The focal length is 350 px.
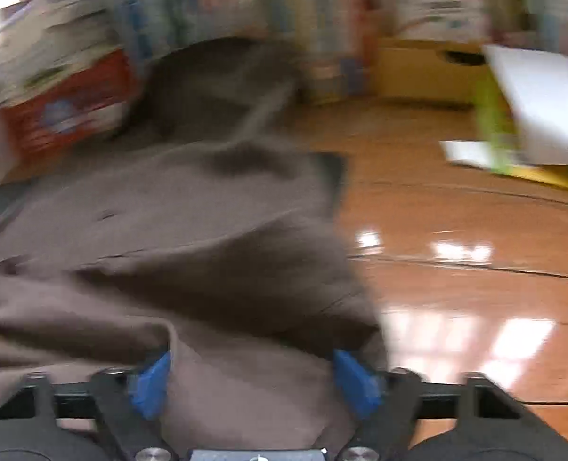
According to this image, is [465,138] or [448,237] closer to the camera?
[448,237]

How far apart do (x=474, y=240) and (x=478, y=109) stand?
0.264 metres

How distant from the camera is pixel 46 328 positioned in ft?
0.525

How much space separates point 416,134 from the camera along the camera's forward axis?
366 millimetres

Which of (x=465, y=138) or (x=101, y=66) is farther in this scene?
(x=101, y=66)

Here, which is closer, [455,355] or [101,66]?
[455,355]

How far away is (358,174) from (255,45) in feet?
0.760

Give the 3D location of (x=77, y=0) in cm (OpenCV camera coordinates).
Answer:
(-28.4, -34.6, 36.6)

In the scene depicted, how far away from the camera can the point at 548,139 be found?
0.870 ft

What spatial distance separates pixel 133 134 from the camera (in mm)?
479

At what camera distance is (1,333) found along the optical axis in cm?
16.4

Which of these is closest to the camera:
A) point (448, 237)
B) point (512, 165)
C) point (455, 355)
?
point (455, 355)

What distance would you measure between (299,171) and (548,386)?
255 mm

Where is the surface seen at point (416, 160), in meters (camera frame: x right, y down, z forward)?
(0.129, -0.070, 0.324)

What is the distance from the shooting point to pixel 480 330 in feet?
0.574

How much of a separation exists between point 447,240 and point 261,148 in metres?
0.189

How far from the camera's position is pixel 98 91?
1.662ft

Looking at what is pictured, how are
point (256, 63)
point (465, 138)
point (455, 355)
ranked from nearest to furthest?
point (455, 355) < point (465, 138) < point (256, 63)

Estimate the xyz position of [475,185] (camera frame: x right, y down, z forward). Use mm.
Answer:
(170, -44, 280)

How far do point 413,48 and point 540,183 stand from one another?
0.235 metres

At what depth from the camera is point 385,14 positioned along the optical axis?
38.9 centimetres

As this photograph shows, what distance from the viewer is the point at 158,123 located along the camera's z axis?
1.529 ft

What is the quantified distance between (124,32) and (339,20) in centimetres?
32.0
